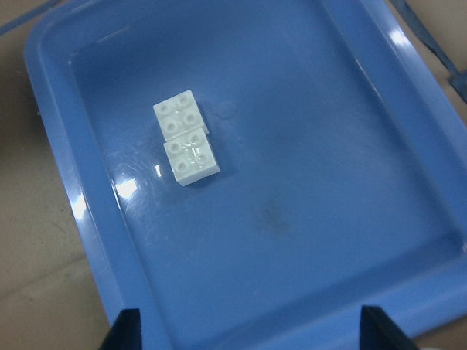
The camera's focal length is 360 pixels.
what's the forward distance to the blue tray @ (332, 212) from the fingertips along the gripper's pointing direction
(in centimeters)
10.4 centimeters.
hmm, the blue tray... left of my hand or right?
I'd say right.
